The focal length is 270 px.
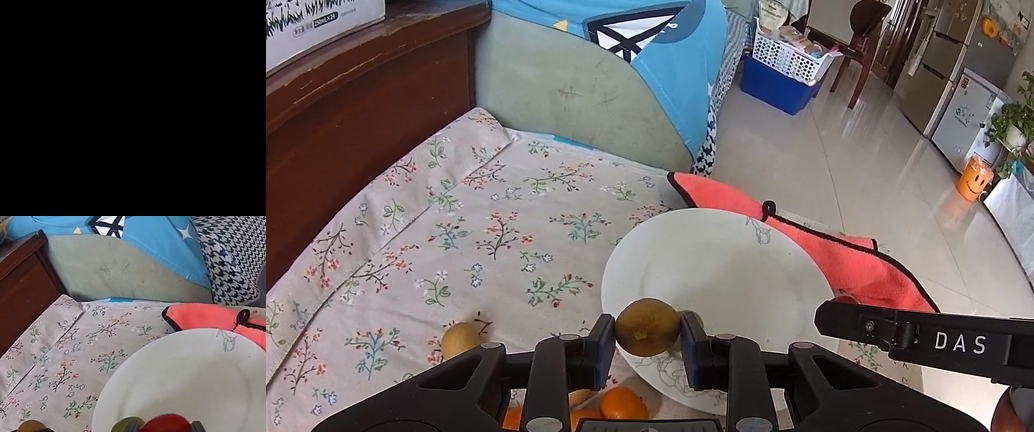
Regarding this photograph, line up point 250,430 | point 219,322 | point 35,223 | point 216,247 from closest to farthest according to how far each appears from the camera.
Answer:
point 250,430, point 219,322, point 216,247, point 35,223

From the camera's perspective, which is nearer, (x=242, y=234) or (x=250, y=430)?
(x=250, y=430)

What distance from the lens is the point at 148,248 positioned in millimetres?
402

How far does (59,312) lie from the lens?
1.728 ft

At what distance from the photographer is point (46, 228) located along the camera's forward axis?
1.661 feet

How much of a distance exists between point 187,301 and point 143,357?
150 mm

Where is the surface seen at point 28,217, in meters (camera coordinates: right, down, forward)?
(-0.220, -0.225, 0.514)

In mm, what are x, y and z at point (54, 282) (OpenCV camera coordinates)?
(-171, -93, 574)

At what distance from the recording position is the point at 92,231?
0.439 meters

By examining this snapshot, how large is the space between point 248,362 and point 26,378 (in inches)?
14.35

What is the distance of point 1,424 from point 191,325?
0.323m

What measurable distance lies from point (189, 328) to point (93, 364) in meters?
0.151

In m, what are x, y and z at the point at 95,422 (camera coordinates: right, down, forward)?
(-0.044, 0.109, 0.293)

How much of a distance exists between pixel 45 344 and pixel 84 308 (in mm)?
104

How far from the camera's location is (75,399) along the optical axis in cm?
35.4

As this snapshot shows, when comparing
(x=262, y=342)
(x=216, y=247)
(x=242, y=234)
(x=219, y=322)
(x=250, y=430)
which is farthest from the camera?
(x=242, y=234)

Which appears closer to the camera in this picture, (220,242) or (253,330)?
(253,330)

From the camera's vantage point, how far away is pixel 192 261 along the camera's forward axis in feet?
1.311

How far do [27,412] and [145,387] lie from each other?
189 millimetres

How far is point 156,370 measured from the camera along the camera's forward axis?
32.3cm

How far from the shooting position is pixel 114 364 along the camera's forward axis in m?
0.381

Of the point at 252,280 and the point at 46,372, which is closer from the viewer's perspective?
the point at 46,372

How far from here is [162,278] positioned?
43.3cm
